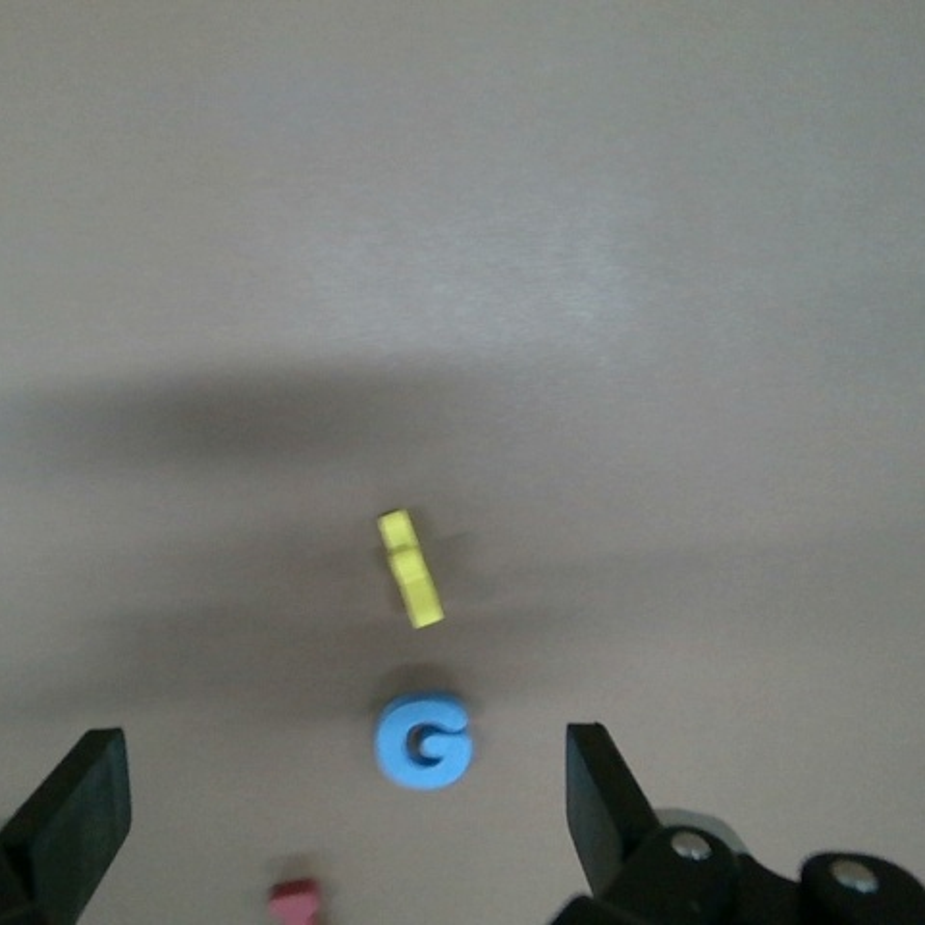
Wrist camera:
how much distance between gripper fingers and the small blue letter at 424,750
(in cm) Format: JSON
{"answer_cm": 9.2}

